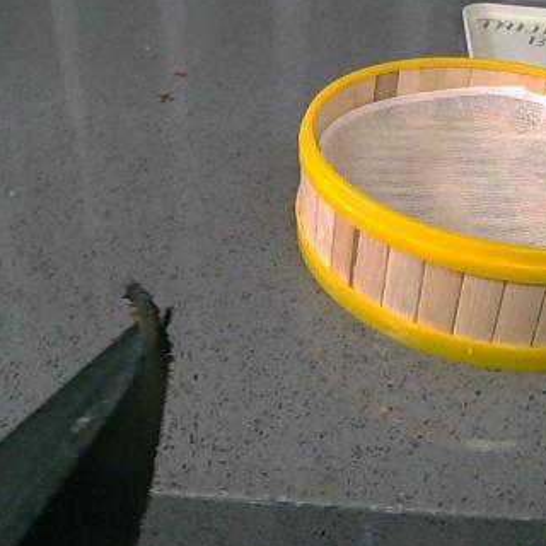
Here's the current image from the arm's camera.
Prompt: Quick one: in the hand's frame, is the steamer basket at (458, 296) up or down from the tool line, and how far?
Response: 4.6 inches down

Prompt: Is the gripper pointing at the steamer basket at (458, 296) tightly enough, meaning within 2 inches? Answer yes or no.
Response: No

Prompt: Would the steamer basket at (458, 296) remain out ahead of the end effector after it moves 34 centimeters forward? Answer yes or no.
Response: No

